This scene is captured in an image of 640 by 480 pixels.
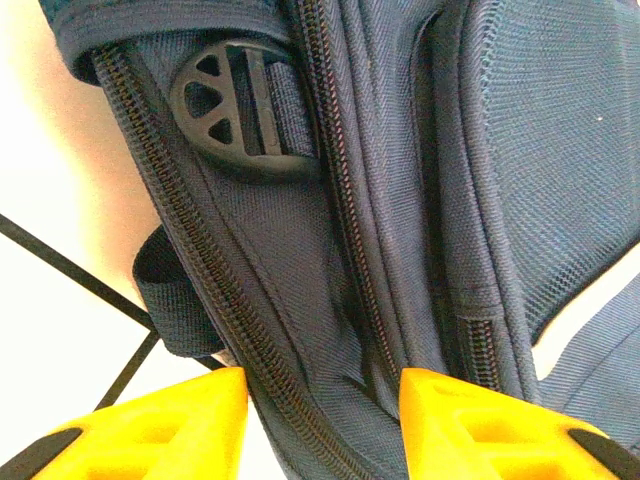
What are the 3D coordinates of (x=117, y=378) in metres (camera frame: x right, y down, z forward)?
(-0.059, 0.040, 0.115)

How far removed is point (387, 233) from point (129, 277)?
0.259 feet

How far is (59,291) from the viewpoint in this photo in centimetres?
10.7

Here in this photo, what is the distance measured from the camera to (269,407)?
97mm

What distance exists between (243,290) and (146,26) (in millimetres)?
58

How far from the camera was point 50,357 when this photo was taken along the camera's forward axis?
0.105m

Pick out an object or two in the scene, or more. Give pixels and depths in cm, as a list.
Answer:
- black buckle [245, 114]: 9.1 cm

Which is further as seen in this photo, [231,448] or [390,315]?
[390,315]

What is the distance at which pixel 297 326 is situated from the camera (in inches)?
3.84

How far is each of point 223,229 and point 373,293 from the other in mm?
41

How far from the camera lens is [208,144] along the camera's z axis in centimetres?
8.5

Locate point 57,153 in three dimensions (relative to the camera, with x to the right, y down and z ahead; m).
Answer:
(-0.073, -0.025, 0.110)

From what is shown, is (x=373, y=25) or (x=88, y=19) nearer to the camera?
(x=88, y=19)

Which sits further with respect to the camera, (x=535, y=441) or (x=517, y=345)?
(x=517, y=345)

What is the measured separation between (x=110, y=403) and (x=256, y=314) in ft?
0.191

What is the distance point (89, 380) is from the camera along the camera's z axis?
110 mm

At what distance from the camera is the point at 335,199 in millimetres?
100

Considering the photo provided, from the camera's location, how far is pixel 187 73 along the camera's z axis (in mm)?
84
